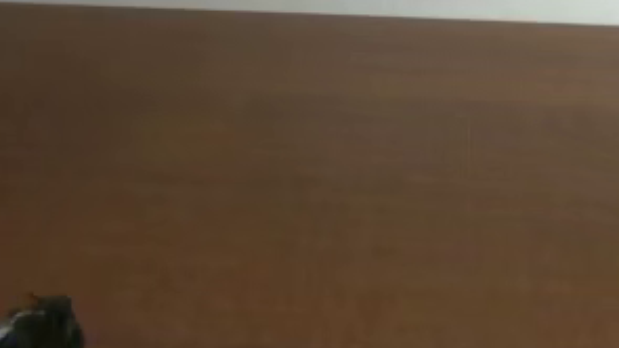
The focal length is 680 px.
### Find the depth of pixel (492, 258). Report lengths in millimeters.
351 millimeters

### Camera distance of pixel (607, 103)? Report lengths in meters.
0.465 meters

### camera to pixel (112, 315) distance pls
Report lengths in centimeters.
34.6 centimeters

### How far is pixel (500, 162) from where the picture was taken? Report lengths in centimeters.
41.9 centimeters

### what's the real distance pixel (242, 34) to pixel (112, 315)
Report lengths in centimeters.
32.3 centimeters

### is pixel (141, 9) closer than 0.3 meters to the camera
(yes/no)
no

